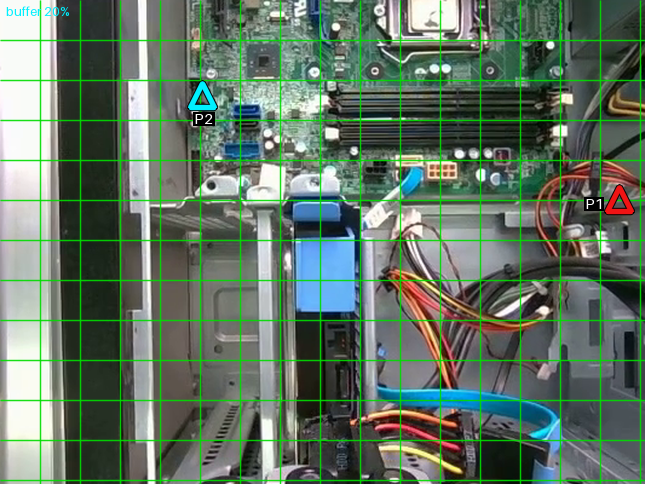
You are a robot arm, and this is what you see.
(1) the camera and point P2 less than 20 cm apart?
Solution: no
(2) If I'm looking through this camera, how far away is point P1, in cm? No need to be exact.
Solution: 27
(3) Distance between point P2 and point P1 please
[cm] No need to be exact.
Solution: 26
